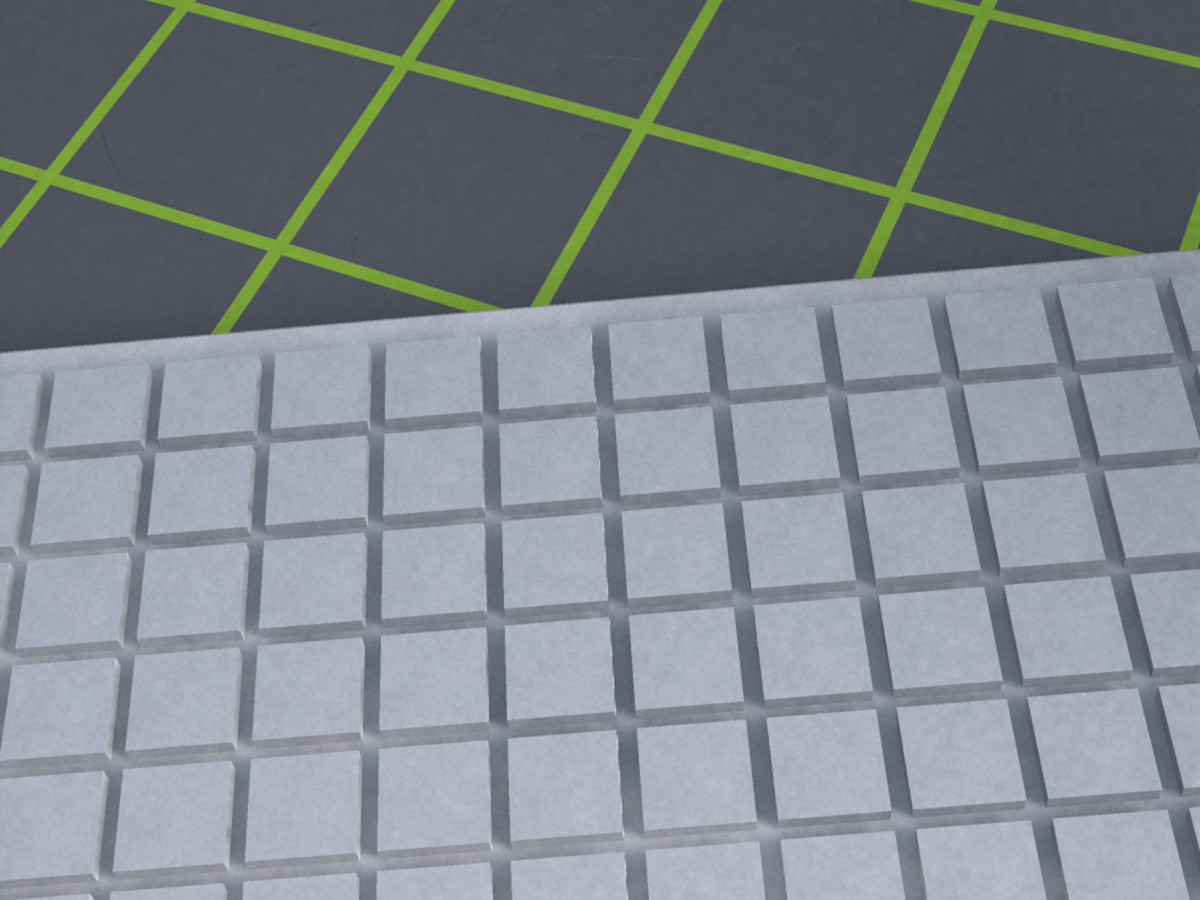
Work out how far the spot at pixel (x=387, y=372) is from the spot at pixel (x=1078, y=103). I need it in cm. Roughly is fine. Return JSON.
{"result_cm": 15}
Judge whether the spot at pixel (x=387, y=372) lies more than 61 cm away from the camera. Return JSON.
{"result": false}
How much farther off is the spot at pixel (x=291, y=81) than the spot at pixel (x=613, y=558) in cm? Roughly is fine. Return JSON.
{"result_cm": 9}
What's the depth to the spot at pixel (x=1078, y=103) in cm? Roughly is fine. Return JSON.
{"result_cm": 36}
